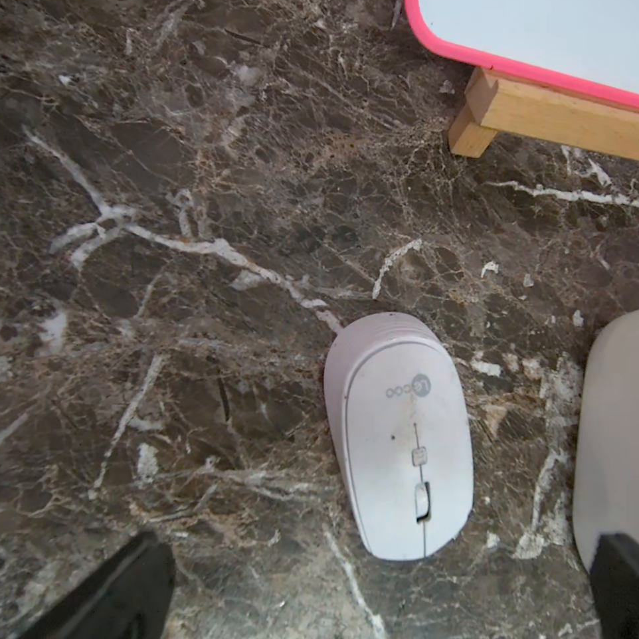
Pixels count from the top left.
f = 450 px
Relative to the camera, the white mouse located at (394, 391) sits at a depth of 18.0 cm.
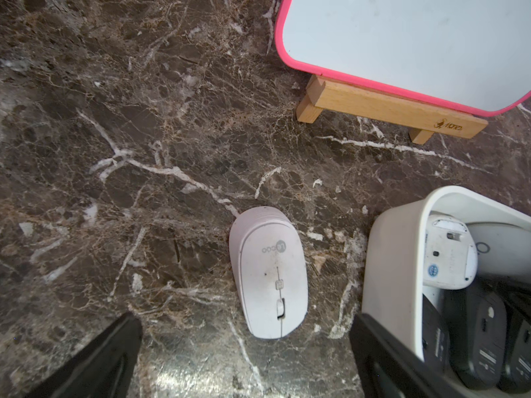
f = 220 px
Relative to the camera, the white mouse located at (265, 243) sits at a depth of 16.9 cm.
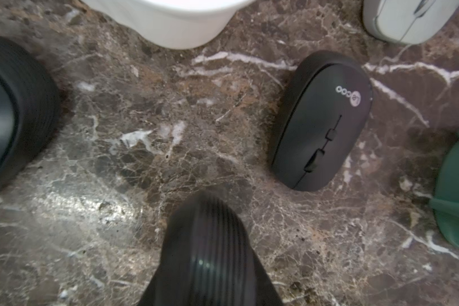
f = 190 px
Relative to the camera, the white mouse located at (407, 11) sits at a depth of 13.5 cm.
